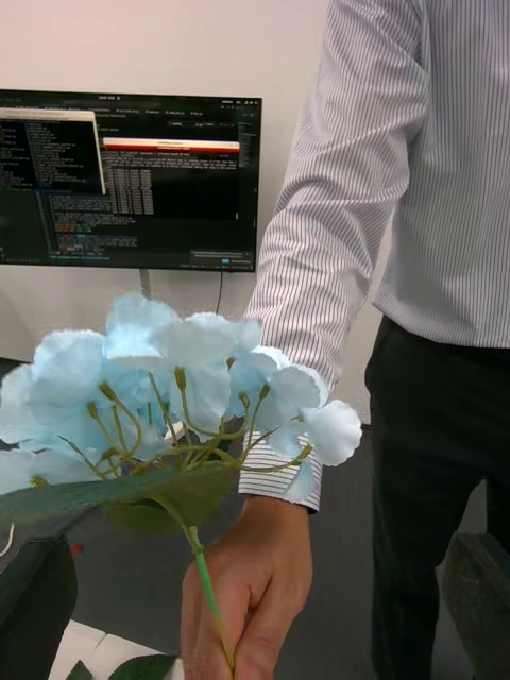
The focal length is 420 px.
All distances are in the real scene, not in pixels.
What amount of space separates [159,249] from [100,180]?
0.331m

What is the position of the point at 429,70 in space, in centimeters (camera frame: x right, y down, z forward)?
(16.1, -24.2, 36.8)

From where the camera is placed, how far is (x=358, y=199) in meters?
0.358

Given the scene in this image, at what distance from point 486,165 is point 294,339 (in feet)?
0.825

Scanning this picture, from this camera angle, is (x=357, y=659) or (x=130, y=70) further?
(x=130, y=70)

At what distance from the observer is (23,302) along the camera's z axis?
2353 mm

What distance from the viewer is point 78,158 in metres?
1.516

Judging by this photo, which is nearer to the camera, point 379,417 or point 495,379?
point 495,379

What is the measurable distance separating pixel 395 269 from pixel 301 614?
1081 millimetres

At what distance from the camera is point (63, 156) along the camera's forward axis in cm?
151.4

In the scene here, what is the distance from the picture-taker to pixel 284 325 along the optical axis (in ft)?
1.066

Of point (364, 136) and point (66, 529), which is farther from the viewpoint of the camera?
point (66, 529)

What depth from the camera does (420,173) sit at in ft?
1.383

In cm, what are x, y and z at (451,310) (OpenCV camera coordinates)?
(23.1, -3.5, 47.7)

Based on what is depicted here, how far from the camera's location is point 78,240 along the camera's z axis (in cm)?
168.0

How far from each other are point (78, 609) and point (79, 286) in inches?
59.03

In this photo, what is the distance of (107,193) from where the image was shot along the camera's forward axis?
157.7 centimetres

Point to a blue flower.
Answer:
[169,400]
